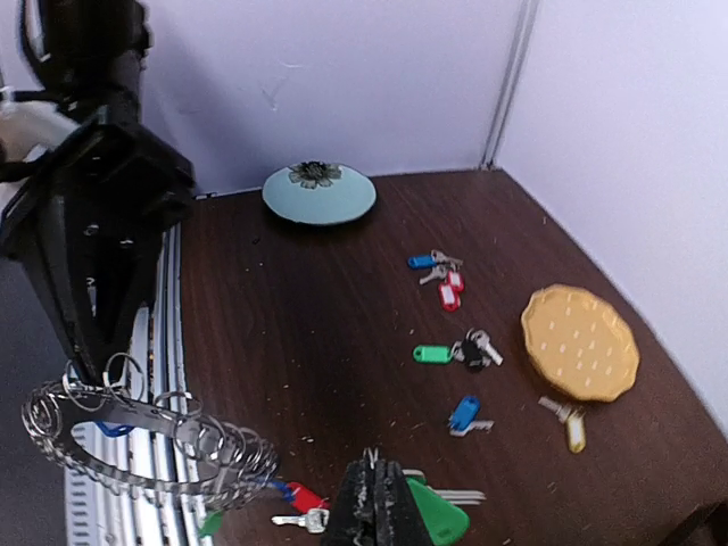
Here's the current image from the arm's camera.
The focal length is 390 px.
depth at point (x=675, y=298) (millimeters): 496
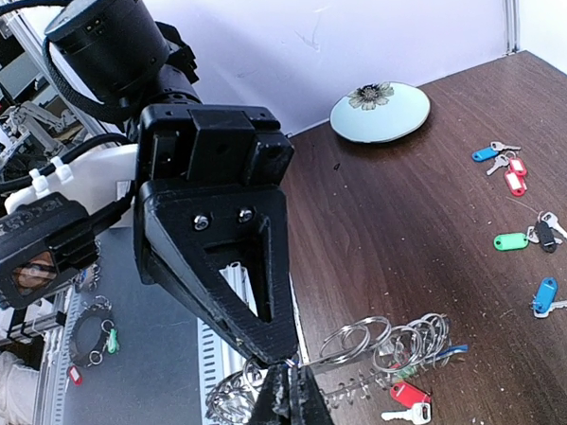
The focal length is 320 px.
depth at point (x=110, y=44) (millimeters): 132
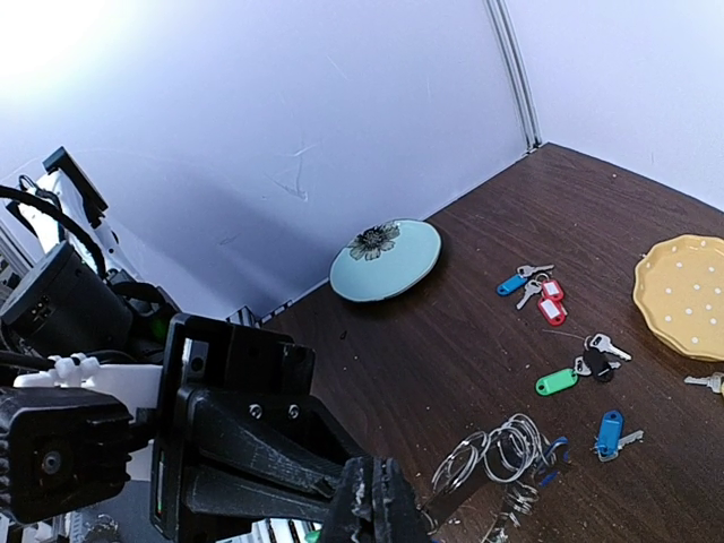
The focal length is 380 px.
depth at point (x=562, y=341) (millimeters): 411
